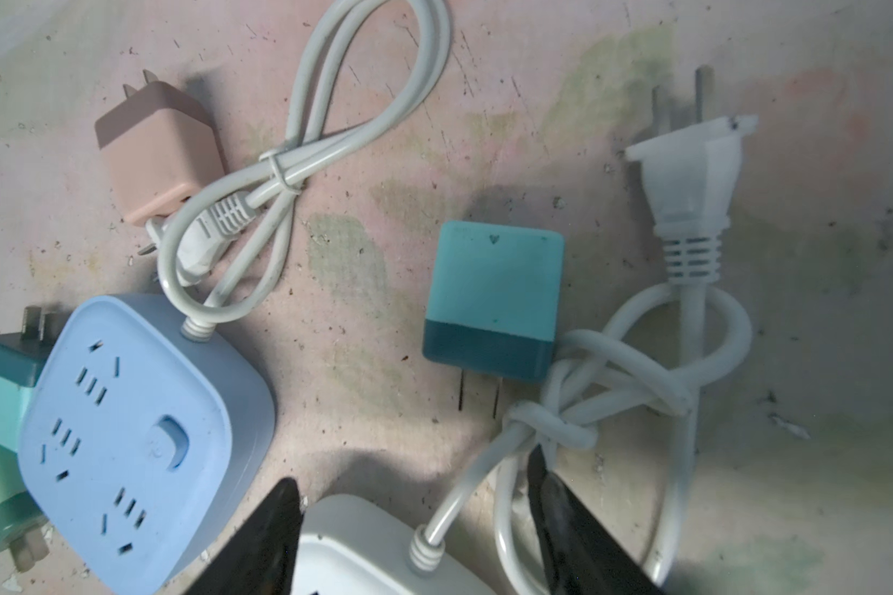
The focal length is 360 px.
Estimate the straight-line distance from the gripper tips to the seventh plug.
The seventh plug sits 5.8cm from the gripper's fingertips.
